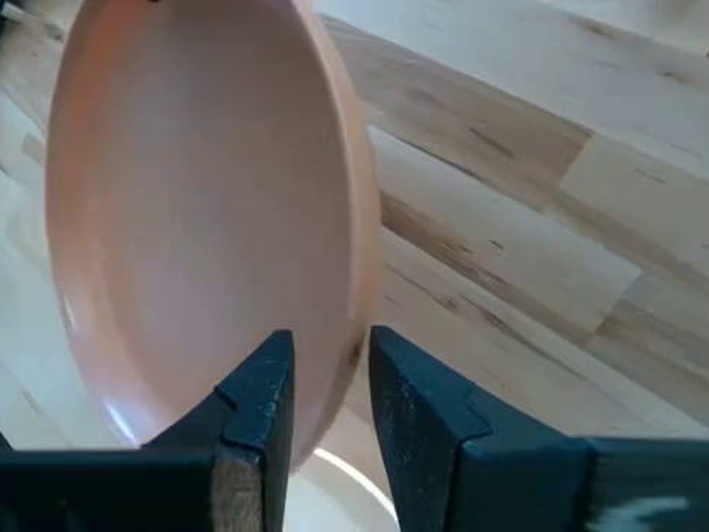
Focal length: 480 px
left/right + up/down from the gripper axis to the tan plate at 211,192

37 mm left, 20 mm up

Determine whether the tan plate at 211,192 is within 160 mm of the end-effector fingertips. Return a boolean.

true

